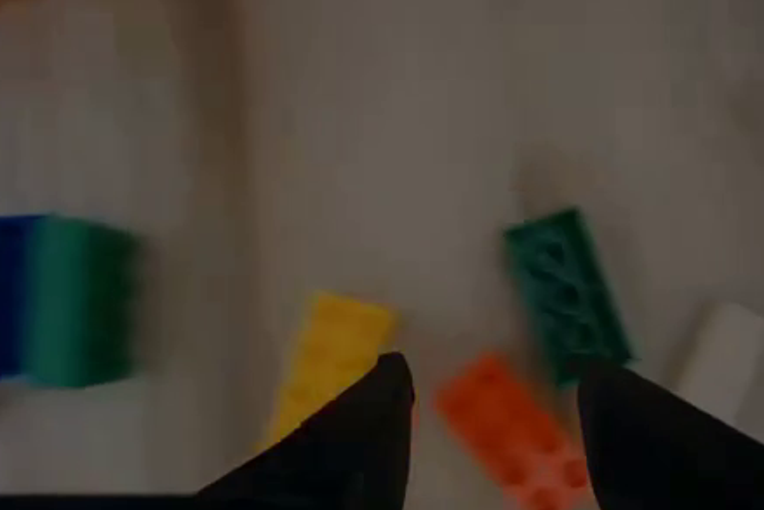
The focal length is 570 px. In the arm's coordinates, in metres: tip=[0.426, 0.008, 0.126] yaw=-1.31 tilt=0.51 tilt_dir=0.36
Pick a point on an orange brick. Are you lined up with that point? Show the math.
Orange brick: at (512, 437)
Spot straight below the gripper: (496, 380)
Offset right in the image ≈ 0.006 m
Offset up in the image ≈ -0.021 m
Image right, in the arm's axes = (cos(yaw), sin(yaw)) = (cos(-1.31), sin(-1.31)) = (0.258, -0.966)
Image up, in the arm's axes = (-sin(yaw), cos(yaw)) = (0.966, 0.258)
Move = offset right × image right + offset up × image up = 0.006 × (0.258, -0.966) + (-0.021) × (0.966, 0.258) = (-0.019, -0.011) m
Goal = tip + move = (0.426, 0.008) + (-0.019, -0.011) = (0.407, -0.003) m
Length of the move = √((-0.019)² + (-0.011)²) = 0.022 m
Lined up (within 0.02 m)? 0.022 ≥ 0.02, so no
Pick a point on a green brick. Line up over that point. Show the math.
Green brick: at (571, 295)
Spot straight below the gripper: (496, 380)
Offset right in the image ≈ 0.029 m
Offset up in the image ≈ 0.032 m
Image right, in the arm's axes = (cos(yaw), sin(yaw)) = (cos(-1.31), sin(-1.31)) = (0.258, -0.966)
Image up, in the arm's axes = (-sin(yaw), cos(yaw)) = (0.966, 0.258)
Move = offset right × image right + offset up × image up = 0.029 × (0.258, -0.966) + 0.032 × (0.966, 0.258) = (0.038, -0.020) m
Goal = tip + move = (0.426, 0.008) + (0.038, -0.020) = (0.464, -0.012) m
Length of the move = √(0.038² + (-0.020)²) = 0.043 m
Lined up already (within 0.02 m)? 0.043 ≥ 0.02, so no
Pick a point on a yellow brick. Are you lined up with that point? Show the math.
Yellow brick: at (333, 361)
Spot straight below the gripper: (496, 380)
Offset right in the image ≈ -0.061 m
Offset up in the image ≈ 0.008 m
Image right, in the arm's axes = (cos(yaw), sin(yaw)) = (cos(-1.31), sin(-1.31)) = (0.258, -0.966)
Image up, in the arm's axes = (-sin(yaw), cos(yaw)) = (0.966, 0.258)
Move = offset right × image right + offset up × image up = -0.061 × (0.258, -0.966) + 0.008 × (0.966, 0.258) = (-0.008, 0.061) m
Goal = tip + move = (0.426, 0.008) + (-0.008, 0.061) = (0.418, 0.069) m
Length of the move = √((-0.008)² + 0.061²) = 0.062 m
Lined up (within 0.02 m)? 0.062 ≥ 0.02, so no
